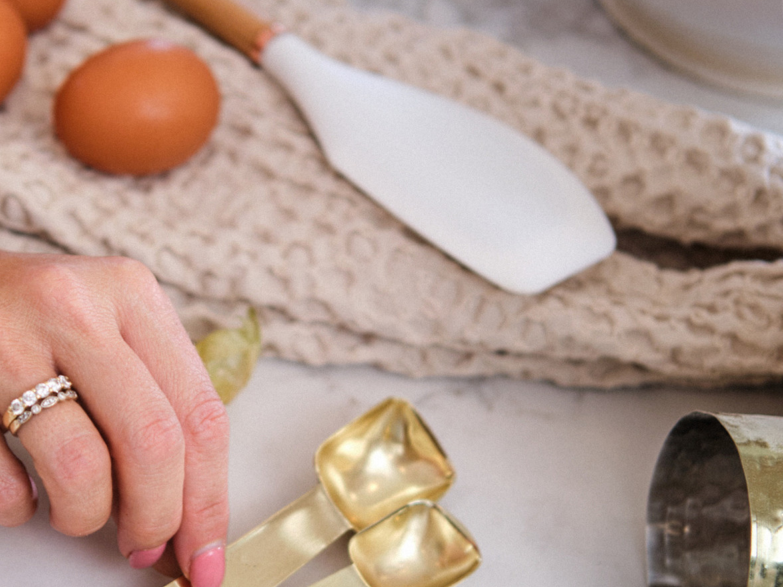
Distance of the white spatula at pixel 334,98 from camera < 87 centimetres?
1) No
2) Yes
2

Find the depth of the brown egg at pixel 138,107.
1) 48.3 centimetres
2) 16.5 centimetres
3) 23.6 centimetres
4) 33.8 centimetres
1

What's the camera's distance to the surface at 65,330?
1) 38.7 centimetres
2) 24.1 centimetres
1

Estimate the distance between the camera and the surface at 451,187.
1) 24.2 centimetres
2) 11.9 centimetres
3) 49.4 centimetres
3

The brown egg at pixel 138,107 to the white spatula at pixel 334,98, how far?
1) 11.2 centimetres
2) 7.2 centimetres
2

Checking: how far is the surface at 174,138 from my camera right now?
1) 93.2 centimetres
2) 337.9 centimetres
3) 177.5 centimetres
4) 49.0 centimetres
4

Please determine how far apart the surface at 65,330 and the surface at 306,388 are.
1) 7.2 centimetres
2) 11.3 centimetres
2

